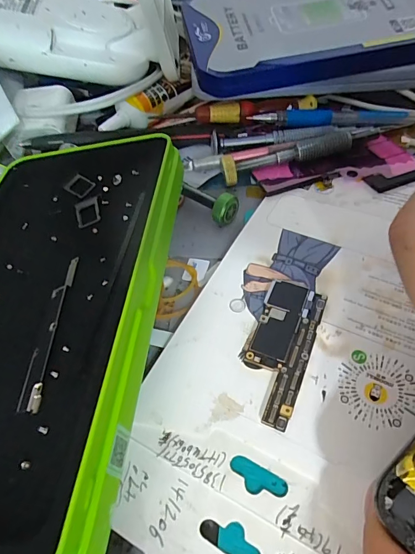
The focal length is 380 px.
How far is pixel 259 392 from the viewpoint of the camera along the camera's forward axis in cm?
15.5

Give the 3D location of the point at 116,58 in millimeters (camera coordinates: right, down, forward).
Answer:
(-64, -153, 266)

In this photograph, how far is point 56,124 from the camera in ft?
0.809

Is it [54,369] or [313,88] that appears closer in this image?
[54,369]

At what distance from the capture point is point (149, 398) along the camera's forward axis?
158mm

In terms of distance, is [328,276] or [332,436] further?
[328,276]

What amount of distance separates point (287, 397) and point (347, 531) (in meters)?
0.048

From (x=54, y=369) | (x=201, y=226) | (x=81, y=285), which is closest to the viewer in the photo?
(x=54, y=369)

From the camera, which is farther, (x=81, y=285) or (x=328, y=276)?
(x=328, y=276)

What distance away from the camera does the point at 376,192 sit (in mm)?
223

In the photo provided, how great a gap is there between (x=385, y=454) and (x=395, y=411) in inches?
0.69

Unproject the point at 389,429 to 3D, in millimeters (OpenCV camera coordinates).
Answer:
(70, 59, 144)

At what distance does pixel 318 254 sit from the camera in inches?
7.77

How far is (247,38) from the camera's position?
0.251 meters

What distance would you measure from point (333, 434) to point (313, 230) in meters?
0.108

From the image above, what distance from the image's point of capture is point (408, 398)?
0.150m

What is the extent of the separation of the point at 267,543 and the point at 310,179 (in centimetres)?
19.1

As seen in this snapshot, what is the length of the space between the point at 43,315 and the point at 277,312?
0.101 metres

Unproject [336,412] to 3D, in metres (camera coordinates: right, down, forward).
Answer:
(0.052, 0.054, 0.149)

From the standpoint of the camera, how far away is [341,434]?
0.144 m

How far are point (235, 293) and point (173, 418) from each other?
6.6cm

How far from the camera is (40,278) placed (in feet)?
0.546

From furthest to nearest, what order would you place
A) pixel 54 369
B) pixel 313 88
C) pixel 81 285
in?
pixel 313 88 > pixel 81 285 > pixel 54 369
